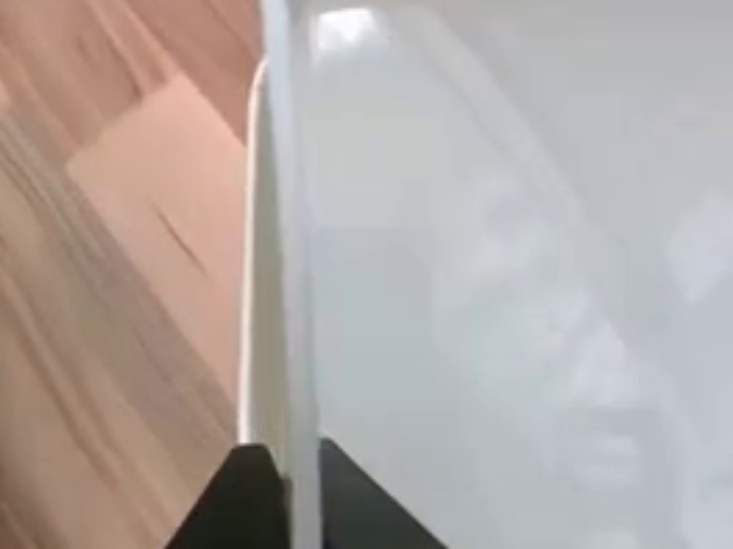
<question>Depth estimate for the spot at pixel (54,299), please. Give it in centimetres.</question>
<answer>24.7 centimetres</answer>
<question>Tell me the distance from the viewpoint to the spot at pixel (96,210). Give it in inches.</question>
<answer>10.1 inches</answer>
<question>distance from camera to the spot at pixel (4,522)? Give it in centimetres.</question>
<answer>22.4 centimetres</answer>
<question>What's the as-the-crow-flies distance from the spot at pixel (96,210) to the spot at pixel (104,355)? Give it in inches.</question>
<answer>1.8 inches</answer>
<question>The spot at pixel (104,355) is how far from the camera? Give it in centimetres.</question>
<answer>23.9 centimetres</answer>
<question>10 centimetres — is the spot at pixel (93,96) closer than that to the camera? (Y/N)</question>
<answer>N</answer>
